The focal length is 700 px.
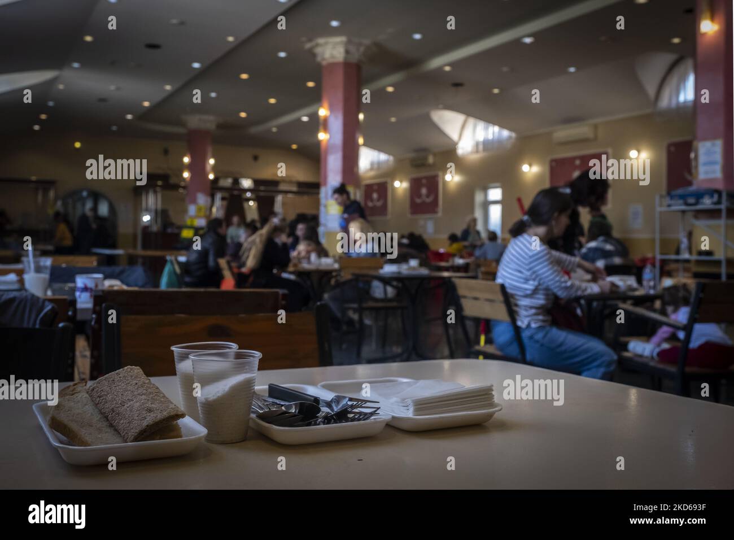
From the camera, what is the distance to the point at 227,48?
10.4m

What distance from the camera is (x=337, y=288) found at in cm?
557

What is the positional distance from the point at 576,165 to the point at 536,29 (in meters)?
5.45

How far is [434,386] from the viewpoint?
40.6 inches

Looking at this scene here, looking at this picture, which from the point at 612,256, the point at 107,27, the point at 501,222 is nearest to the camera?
the point at 612,256

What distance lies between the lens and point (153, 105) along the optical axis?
1546 cm

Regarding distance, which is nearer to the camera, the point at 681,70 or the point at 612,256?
the point at 612,256

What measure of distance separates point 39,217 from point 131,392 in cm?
1994

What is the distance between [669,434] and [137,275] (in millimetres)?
3856

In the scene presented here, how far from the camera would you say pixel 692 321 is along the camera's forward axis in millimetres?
2787

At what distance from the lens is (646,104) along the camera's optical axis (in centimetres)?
1255

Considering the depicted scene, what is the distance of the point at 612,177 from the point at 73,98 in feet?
36.0

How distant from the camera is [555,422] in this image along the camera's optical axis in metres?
0.99

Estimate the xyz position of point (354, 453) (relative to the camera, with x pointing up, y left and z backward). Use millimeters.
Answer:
(-217, 14, -822)

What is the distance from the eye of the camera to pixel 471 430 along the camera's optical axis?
0.95 m

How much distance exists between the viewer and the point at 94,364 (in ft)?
8.43

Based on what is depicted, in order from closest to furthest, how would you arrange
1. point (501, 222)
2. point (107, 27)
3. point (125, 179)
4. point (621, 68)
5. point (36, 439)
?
point (36, 439) → point (107, 27) → point (621, 68) → point (501, 222) → point (125, 179)

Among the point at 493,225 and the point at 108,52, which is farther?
the point at 493,225

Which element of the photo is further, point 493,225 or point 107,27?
point 493,225

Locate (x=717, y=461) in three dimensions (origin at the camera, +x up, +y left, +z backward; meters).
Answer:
(-0.22, -0.41, -0.80)

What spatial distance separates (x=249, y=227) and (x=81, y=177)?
1232 centimetres

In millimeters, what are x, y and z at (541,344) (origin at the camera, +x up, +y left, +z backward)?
(-329, -765, -3062)

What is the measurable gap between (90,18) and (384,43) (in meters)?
4.11
